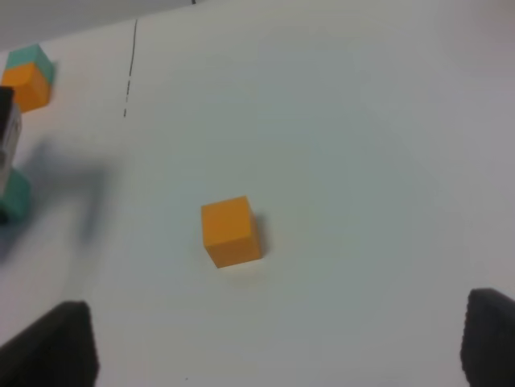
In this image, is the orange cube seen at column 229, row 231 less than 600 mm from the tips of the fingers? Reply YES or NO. YES
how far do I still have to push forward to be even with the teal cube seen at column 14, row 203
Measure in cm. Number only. 34.9
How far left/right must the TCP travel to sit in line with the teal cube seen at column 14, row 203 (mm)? left by 243
